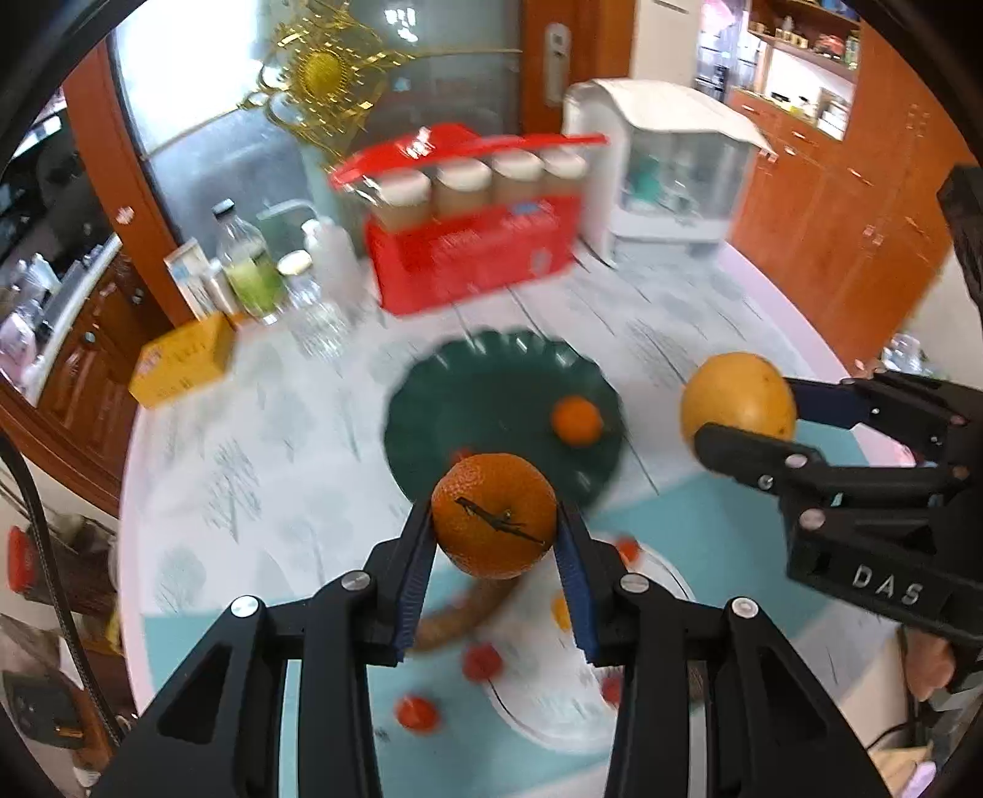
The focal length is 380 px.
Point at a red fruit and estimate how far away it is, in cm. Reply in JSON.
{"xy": [483, 663], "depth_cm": 24.8}
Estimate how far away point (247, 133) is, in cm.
35.1
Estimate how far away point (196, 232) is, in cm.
41.8
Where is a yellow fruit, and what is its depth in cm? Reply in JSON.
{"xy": [735, 389], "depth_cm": 12.1}
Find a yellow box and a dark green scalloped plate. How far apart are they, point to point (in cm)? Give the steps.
Yellow box: at (185, 358), depth ≈ 40.5 cm
Dark green scalloped plate: at (489, 389), depth ≈ 41.0 cm
Gap in the image plane ≈ 43.5 cm
Depth gap = 41.0 - 40.5 = 0.5 cm
Distance = √(gap in the image plane² + depth gap²) = √(43.5² + 0.5²) = 43.5 cm
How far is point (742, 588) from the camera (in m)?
0.288
